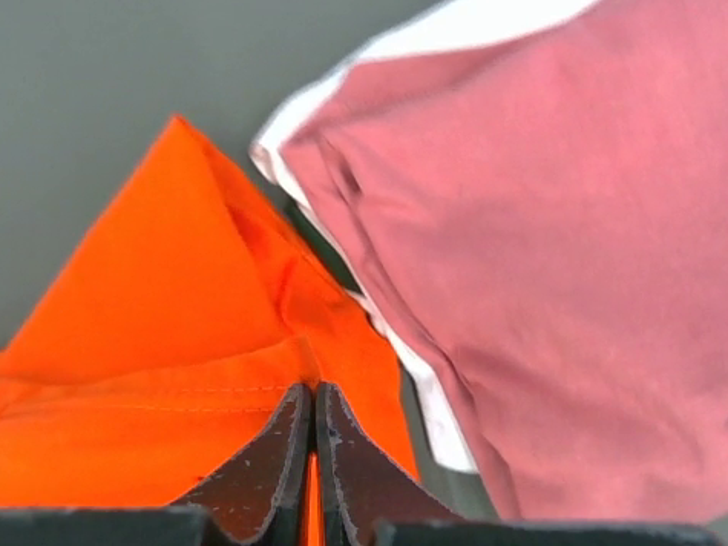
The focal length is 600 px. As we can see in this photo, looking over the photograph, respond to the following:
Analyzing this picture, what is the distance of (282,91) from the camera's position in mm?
283

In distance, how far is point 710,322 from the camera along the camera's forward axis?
20.1 cm

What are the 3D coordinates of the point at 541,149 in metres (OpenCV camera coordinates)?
(0.065, -0.045, 0.229)

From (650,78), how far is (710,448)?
13.2cm

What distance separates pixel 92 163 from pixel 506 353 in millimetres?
203

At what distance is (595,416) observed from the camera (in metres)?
0.196

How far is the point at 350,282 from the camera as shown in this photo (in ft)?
0.853

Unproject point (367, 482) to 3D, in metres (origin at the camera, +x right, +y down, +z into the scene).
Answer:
(0.000, 0.031, 0.086)

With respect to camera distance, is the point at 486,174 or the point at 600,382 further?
the point at 486,174

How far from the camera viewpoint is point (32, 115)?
278mm

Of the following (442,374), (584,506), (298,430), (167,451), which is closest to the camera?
(298,430)

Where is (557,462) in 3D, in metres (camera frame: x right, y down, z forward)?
(0.063, 0.062, 0.196)

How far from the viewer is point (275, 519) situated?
7.0 centimetres

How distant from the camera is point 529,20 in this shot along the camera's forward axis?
259 millimetres

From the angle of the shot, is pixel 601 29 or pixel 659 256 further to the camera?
pixel 601 29

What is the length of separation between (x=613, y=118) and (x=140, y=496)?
0.738ft

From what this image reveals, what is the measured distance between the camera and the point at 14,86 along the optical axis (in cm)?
28.0

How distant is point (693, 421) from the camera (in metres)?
0.187

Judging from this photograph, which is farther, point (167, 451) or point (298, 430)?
point (167, 451)

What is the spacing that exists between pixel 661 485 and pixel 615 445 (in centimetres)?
1.9

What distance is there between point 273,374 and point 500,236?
0.320ft

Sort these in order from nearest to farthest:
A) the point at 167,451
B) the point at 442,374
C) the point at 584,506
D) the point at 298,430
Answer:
the point at 298,430
the point at 584,506
the point at 167,451
the point at 442,374

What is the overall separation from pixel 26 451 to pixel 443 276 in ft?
0.548
